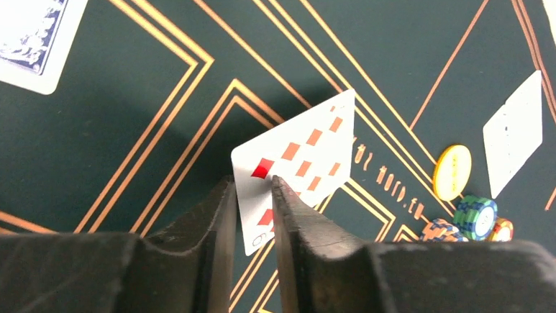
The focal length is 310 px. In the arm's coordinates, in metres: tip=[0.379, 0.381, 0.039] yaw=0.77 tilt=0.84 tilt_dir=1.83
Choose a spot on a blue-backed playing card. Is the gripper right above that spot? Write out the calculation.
Blue-backed playing card: at (14, 12)
Spot straight below the gripper: (248, 197)
Gap right in the image ≈ -0.088 m
Gap up in the image ≈ 0.076 m
Image right, in the arm's axes = (cos(yaw), sin(yaw)) = (cos(0.77), sin(0.77)) = (0.718, 0.696)
Image up, in the arm's axes = (-sin(yaw), cos(yaw)) = (-0.696, 0.718)
Move = gap right × image right + gap up × image up = -0.088 × (0.718, 0.696) + 0.076 × (-0.696, 0.718) = (-0.116, -0.007) m
Goal = tip + move = (0.379, 0.381) + (-0.116, -0.007) = (0.263, 0.374) m
Length of the move = √((-0.116)² + (-0.007)²) = 0.116 m
Lined up (within 0.02 m)? 0.116 ≥ 0.02, so no
